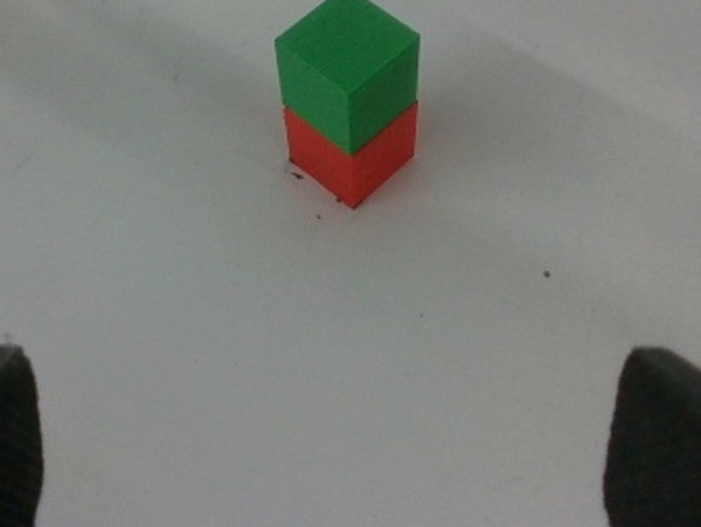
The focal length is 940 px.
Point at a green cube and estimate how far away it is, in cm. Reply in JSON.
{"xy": [346, 53], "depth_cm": 43.5}
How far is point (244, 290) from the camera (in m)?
0.486
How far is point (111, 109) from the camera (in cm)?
55.8
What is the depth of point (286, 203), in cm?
51.2
